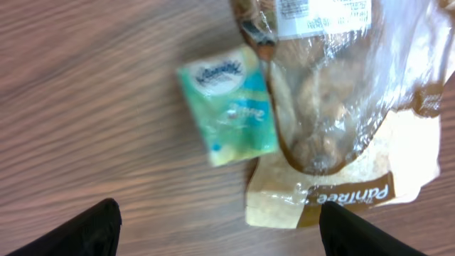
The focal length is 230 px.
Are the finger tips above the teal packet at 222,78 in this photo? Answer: no
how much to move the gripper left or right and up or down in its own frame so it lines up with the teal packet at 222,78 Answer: 2 millimetres to the left, 39 millimetres up
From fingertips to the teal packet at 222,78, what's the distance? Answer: 81 millimetres
